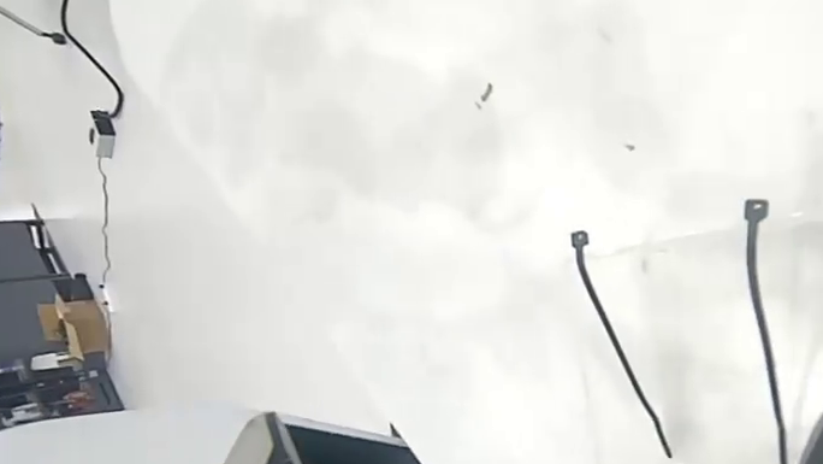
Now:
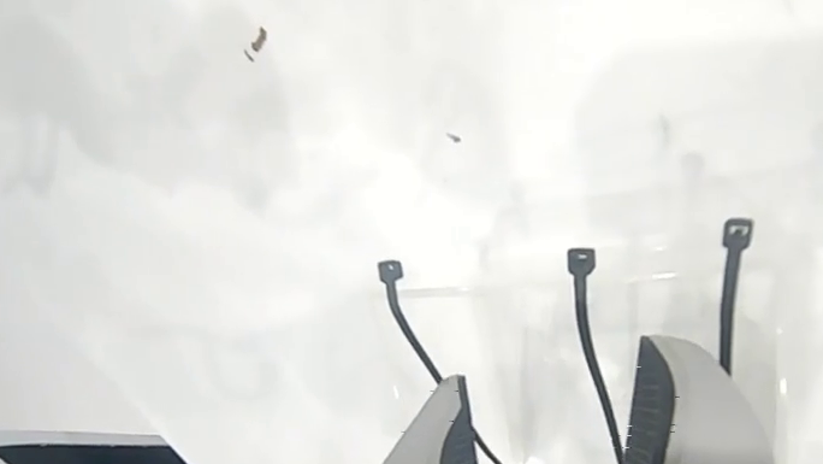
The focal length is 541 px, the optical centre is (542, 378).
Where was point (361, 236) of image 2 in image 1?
[550, 231]
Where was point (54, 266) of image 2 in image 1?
[322, 277]
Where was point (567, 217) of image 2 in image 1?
[726, 193]
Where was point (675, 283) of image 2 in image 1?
[818, 248]
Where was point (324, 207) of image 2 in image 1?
[523, 211]
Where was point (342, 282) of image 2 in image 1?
[532, 270]
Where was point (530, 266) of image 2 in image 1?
[688, 245]
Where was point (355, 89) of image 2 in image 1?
[554, 118]
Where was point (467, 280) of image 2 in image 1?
[635, 260]
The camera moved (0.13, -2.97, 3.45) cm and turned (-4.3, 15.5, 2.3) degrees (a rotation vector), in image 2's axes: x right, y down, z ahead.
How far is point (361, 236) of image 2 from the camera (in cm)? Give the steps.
Match in image 1: (550, 231)
Lens distortion: small
Without the rotation = (550, 231) rotated by (4.3, -15.5, -2.3) degrees = (392, 183)
Parallax in y = 183 − 236 = -53 px
Pixels from centre = 183 − 378 = -195 px
Depth = (focal length × move down − pixels from centre × move ahead) ÷ parallax = (541 × (-2.97) − (-195) × 3.45) ÷ (-53) = (-1606.77 − (-672.75)) ÷ (-53) = -934.02 ÷ (-53) = 17.6 cm
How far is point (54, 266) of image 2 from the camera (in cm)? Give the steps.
Match in image 1: (322, 277)
Lens distortion: small
Without the rotation = (322, 277) rotated by (4.3, -15.5, -2.3) degrees = (112, 227)
Parallax in x = 112 − 54 = 58 px
Pixels from centre = 112 − 542 = -430 px
Depth = (focal length × move right − pixels from centre × move ahead) ÷ parallax = (541 × 0.13 − (-430) × 3.45) ÷ 58 = (70.33 − (-1483.5)) ÷ 58 = 1553.83 ÷ 58 = 26.8 cm
